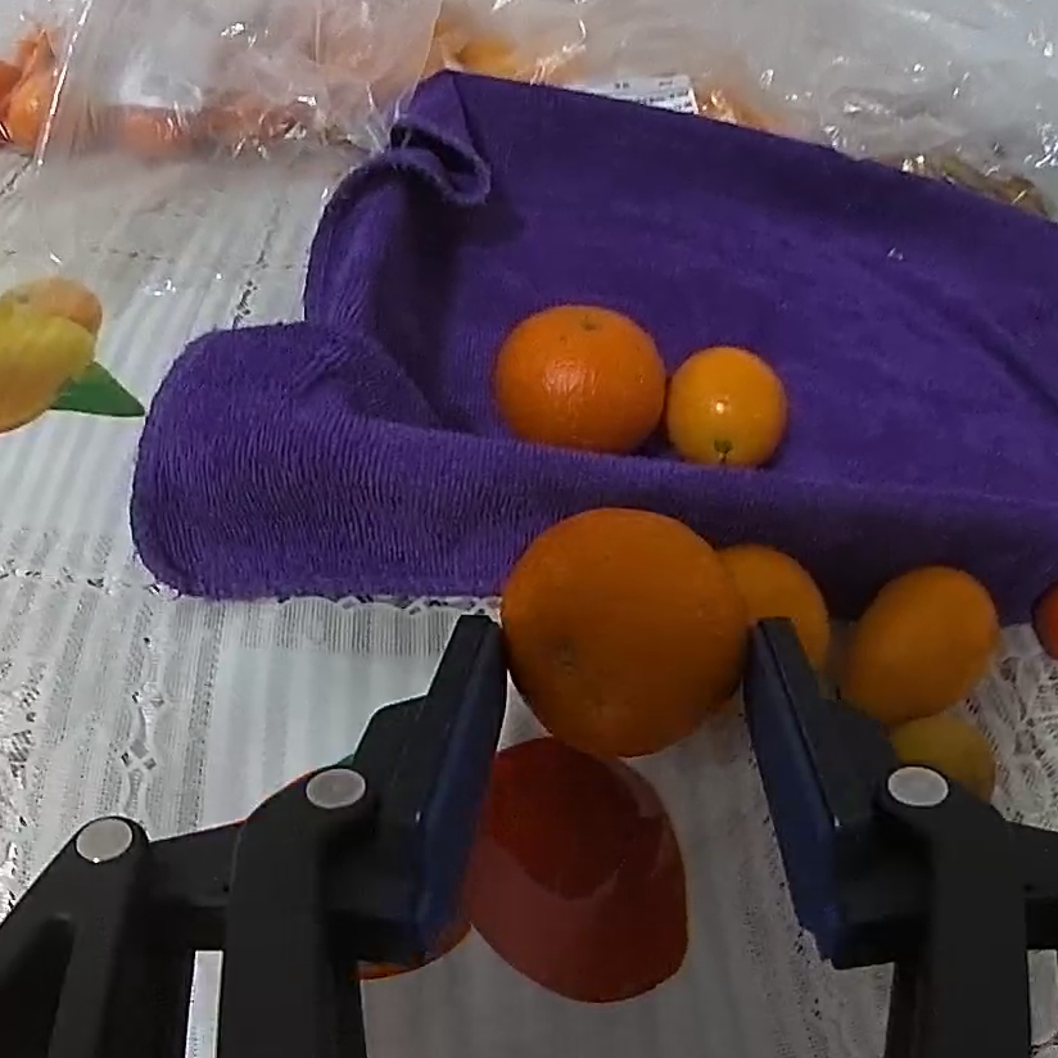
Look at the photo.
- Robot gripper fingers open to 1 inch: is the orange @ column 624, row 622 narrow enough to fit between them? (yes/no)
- No
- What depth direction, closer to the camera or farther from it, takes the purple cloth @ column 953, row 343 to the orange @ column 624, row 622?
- Closer
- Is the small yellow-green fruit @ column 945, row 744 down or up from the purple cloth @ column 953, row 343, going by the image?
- Down
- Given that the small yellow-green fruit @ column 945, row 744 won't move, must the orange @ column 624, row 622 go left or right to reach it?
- Right
